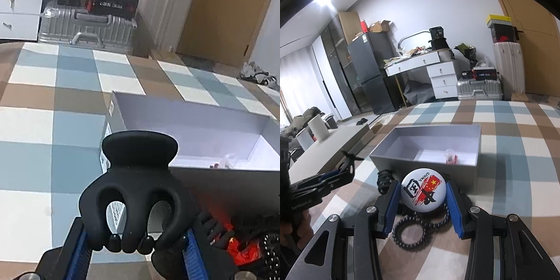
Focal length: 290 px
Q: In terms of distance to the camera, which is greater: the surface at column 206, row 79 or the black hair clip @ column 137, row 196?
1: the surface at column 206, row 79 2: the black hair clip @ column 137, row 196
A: 1
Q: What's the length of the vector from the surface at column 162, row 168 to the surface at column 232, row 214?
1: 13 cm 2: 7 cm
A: 1
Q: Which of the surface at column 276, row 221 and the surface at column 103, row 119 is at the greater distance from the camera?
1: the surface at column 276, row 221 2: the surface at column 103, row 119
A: 2
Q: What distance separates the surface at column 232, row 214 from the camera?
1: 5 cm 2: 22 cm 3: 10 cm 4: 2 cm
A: 2
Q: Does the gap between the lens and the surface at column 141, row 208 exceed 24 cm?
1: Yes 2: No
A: 2
